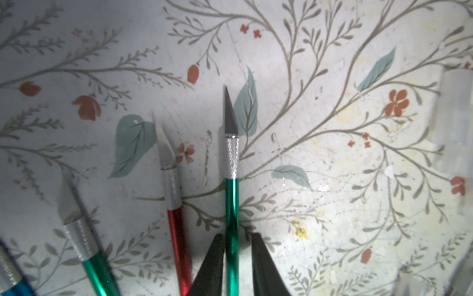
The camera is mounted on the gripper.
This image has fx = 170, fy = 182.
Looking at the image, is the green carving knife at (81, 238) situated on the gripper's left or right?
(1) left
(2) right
1

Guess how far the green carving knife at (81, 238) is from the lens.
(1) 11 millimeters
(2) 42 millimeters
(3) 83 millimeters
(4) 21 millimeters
3

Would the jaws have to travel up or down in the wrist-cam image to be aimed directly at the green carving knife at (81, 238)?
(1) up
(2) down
1

